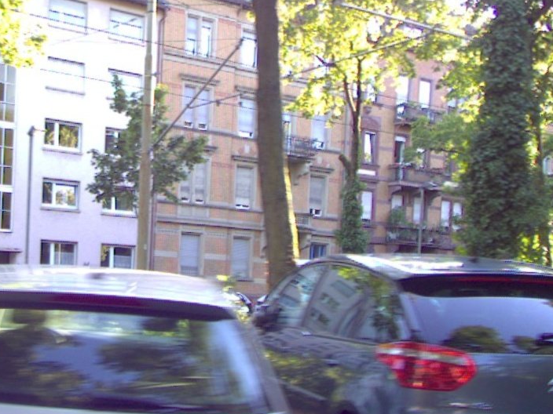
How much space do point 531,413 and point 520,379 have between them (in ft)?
0.66

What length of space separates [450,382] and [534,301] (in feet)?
2.24

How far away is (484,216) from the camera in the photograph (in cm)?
1342

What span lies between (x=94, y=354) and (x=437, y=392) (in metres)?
2.33

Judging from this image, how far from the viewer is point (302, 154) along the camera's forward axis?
146ft

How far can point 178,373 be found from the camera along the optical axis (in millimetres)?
2702

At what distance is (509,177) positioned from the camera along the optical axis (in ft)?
43.8

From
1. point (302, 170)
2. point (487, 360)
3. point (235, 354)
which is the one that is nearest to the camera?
point (235, 354)

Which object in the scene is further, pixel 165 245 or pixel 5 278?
pixel 165 245

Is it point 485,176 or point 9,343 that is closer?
point 9,343

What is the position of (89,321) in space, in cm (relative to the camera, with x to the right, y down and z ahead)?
(-67, 40, 274)

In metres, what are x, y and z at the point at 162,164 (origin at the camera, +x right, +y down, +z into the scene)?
(-3.53, -1.30, 24.16)

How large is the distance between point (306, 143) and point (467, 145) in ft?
107

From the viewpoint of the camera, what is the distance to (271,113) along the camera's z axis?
10.5m

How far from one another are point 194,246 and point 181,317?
125 feet

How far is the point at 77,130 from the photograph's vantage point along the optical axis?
119ft

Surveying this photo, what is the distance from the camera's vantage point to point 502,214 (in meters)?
13.4

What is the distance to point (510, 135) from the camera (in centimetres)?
1353

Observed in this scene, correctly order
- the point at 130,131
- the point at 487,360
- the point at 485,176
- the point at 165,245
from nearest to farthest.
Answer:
the point at 487,360
the point at 485,176
the point at 130,131
the point at 165,245

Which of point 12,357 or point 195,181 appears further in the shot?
point 195,181

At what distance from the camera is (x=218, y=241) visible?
1629 inches

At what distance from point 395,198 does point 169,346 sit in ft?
155

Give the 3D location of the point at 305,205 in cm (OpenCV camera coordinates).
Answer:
(140, -1, 4443)
